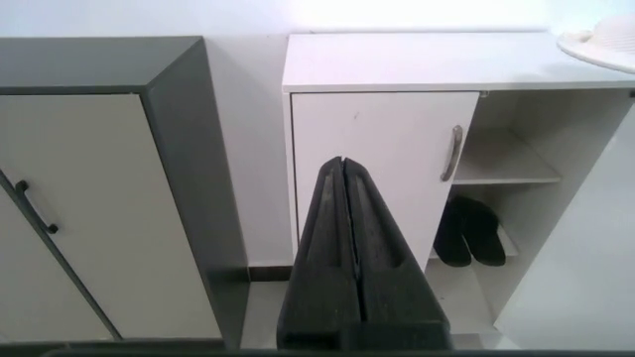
Not the pixel distance, the real one: how far is the metal handle at [455, 152] from the open door panel at [585, 288]? Measure in cm.
36.8

Estimate the distance from the camera to the spot at pixel [267, 234]. Measure in cm.
91.0

In terms of distance to the camera, which is greater: the metal handle at [455, 152] or the open door panel at [585, 288]?
open door panel

How much extra depth does the spot at pixel [262, 342] have over the spot at pixel [29, 211]? Measure in cm.
38.9

Is the spot at pixel [395, 171] at less than 60 centimeters from the camera? (yes/no)
yes

Compared with the spot at pixel [293, 42], is the spot at pixel [462, 300] closer to the camera? (yes/no)
no

